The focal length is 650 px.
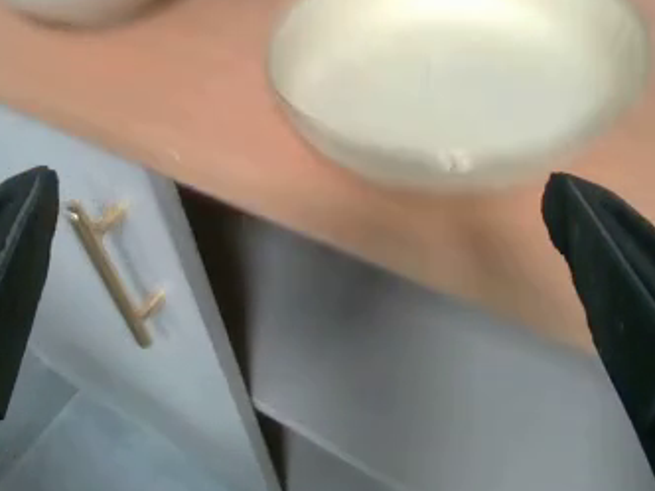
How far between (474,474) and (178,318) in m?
0.264

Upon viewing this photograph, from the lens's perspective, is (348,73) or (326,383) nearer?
(348,73)

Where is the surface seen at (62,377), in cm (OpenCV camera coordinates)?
(-42.5, 21.2, 100.6)

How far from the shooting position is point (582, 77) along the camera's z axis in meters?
0.280

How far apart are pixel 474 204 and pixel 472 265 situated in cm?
2.7

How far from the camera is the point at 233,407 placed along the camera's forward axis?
0.552 meters

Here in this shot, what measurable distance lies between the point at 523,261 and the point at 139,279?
28.6cm

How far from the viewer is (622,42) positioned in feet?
0.894

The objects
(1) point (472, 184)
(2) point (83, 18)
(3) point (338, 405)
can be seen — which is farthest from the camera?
(3) point (338, 405)

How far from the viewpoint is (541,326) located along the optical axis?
21.4 centimetres

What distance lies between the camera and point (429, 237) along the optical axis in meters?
0.236

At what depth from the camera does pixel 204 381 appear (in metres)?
0.545

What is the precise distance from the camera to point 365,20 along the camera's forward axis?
0.300m

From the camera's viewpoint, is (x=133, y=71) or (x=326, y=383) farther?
(x=326, y=383)

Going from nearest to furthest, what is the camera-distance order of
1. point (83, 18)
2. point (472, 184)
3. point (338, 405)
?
point (472, 184) < point (83, 18) < point (338, 405)

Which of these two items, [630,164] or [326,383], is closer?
[630,164]

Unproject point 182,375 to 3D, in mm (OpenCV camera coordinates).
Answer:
(-130, 115, 569)

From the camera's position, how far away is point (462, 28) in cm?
29.9

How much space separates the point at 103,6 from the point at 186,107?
0.076 meters

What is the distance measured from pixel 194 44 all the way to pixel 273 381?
1.191 ft

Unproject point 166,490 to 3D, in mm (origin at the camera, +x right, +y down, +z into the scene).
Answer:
(-237, 358, 947)

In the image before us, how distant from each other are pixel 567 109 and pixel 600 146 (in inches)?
0.90

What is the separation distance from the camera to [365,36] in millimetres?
297
